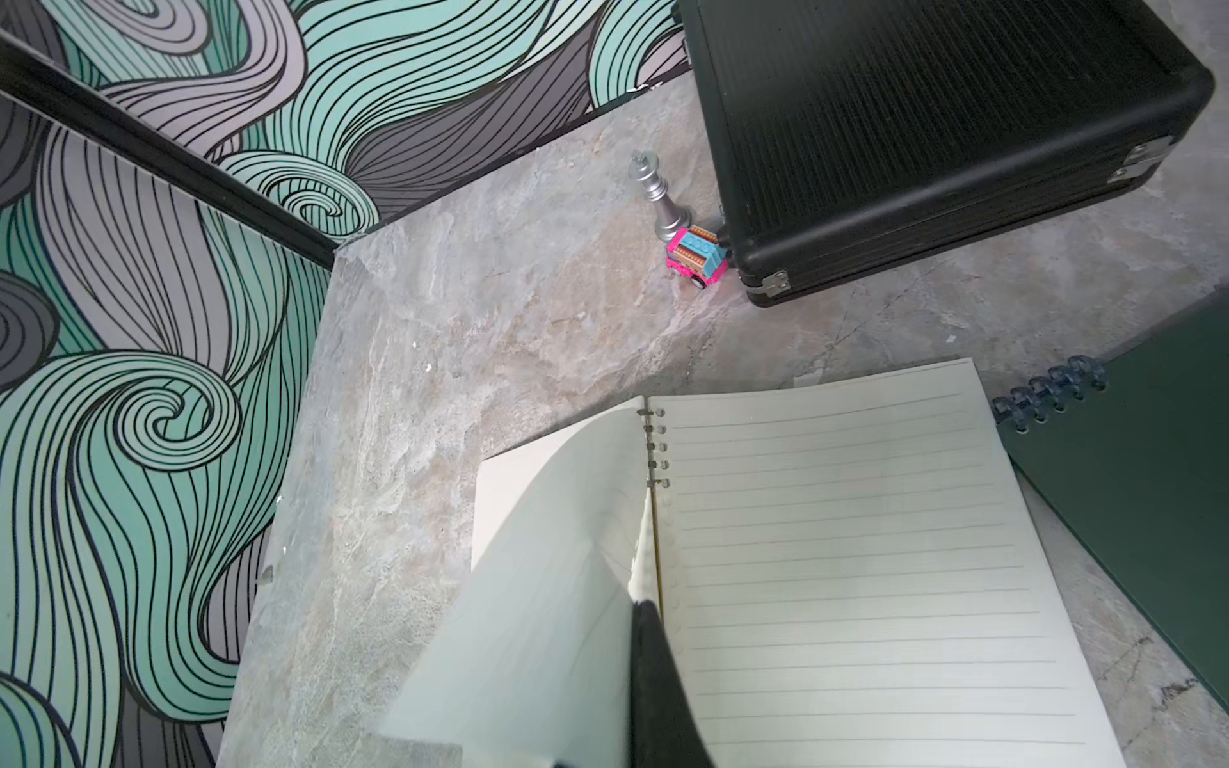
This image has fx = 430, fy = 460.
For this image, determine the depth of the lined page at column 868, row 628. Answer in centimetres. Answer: approx. 21.8 centimetres
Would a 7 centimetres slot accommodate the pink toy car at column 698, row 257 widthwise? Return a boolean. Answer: true
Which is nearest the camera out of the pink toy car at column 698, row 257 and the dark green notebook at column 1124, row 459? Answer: the dark green notebook
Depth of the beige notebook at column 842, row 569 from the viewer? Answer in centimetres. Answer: approx. 23.2 centimetres
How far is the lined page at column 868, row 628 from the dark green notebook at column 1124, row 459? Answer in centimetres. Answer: approx. 13.8 centimetres
